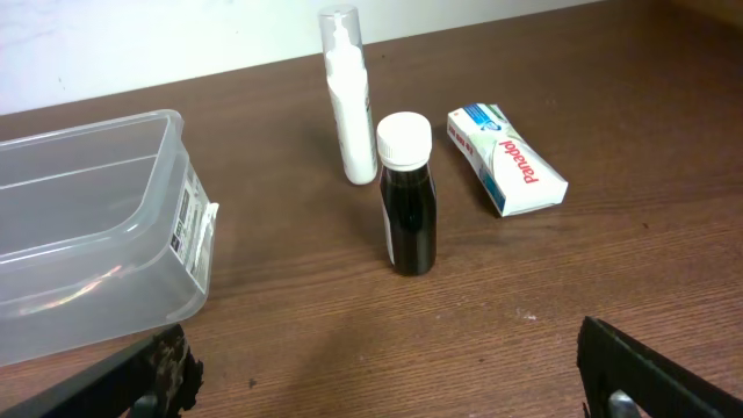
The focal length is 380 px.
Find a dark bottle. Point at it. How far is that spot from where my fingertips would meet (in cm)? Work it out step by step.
Where the fingertips would meet: pixel (367, 346), depth: about 9.5 cm
Dark bottle: pixel (408, 199), depth: about 22.1 cm
Ahead = object depth - fingertip depth = 22.1 - 9.5 = 12.6 cm
Right of the fingertips: about 2.3 cm
Down from the fingertips: about -4.0 cm
Total distance = sqrt(ahead^2 + right^2 + down^2) = sqrt(12.6^2 + 2.3^2 + (-4.0)^2) = 13.4 cm
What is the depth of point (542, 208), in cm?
30.0
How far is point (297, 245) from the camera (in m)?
0.303
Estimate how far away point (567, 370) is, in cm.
21.2
